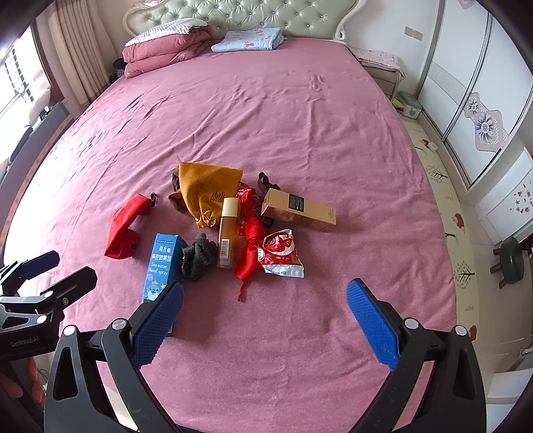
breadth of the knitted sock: 0.048 m
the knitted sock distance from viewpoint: 0.305 m
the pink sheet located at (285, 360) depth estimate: 0.263 m
